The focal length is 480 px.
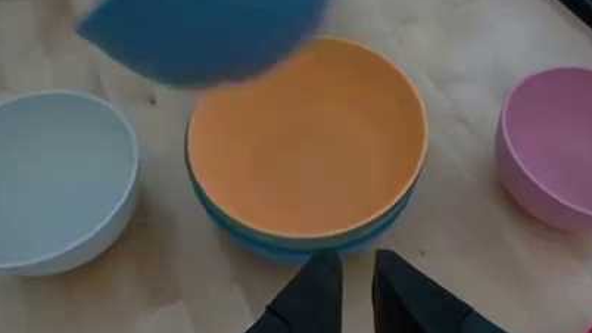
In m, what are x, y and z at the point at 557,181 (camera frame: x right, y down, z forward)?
(0.233, 0.014, 0.418)

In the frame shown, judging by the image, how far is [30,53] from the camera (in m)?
0.509

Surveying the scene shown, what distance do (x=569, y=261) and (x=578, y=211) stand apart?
0.074m

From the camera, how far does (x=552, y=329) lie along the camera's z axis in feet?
1.171

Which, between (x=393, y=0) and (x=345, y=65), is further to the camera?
(x=393, y=0)

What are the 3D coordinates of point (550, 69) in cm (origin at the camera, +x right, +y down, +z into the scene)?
(21.8, -8.2, 40.7)

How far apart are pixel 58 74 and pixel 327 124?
0.969ft

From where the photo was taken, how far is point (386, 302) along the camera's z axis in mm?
84

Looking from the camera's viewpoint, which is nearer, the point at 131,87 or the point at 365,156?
the point at 365,156

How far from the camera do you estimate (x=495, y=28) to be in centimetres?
54.2

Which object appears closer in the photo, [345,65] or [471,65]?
[345,65]

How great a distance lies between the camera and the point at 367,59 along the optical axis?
362 mm

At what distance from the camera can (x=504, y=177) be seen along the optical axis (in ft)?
1.270

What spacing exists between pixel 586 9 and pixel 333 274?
0.597 metres

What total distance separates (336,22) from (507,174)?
0.265 m

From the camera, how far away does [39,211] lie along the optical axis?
1.288 feet

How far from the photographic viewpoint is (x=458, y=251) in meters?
0.392

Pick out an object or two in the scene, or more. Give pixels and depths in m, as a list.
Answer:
- orange bowl (309, 143): 0.381 m
